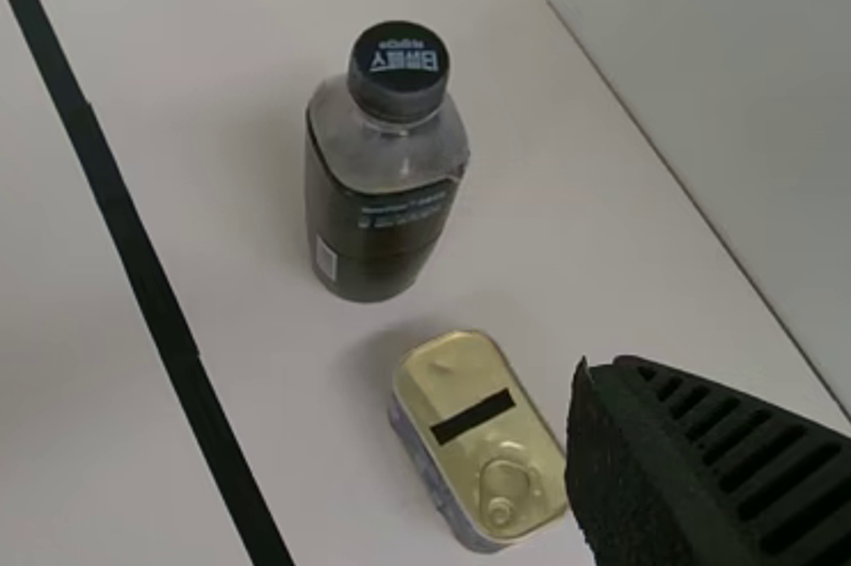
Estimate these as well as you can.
Width-wise, the tin at (x=446, y=381) comes in at 6.2 cm.
The camera depth at the tin at (x=446, y=381) is 42.9 cm.
